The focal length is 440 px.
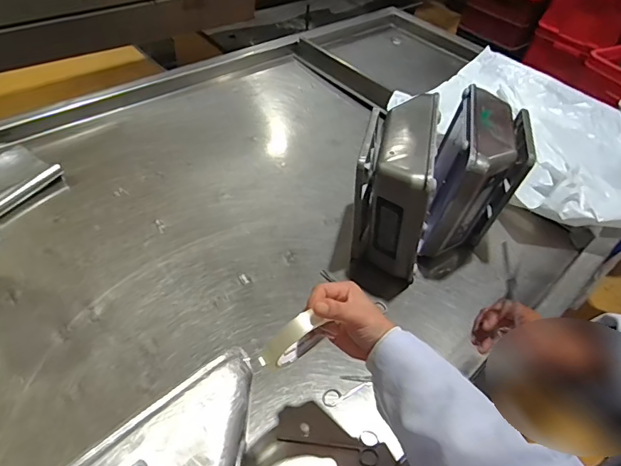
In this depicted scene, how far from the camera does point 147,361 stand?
665 mm

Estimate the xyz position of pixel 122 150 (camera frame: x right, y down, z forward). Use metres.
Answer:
(-0.411, -0.180, 0.975)

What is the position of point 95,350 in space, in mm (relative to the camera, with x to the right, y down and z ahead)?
(-327, 180, 670)

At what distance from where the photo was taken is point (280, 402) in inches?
24.98

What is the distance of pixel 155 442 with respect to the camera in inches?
14.35

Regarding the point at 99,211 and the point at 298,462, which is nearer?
the point at 298,462

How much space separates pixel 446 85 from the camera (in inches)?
54.08

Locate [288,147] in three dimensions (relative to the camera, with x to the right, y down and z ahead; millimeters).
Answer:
(-51, -201, 1054)

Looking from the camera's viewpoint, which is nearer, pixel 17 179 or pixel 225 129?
pixel 17 179

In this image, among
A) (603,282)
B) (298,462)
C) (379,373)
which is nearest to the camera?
(379,373)

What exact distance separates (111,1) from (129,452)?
1.51 m

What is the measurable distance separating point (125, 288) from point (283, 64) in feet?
2.90

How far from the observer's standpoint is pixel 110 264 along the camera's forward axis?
779 millimetres

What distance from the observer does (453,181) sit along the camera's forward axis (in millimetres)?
769

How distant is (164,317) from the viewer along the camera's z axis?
0.72 m

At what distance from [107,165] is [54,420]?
0.53m

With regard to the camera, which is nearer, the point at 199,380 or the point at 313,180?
the point at 199,380

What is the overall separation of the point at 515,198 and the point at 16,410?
0.94m

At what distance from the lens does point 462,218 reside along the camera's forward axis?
2.613 feet

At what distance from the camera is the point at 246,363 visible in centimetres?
42.6

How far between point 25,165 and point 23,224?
158mm

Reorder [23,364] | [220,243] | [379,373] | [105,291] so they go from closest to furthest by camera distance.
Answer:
[379,373] → [23,364] → [105,291] → [220,243]

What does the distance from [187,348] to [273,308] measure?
0.15m
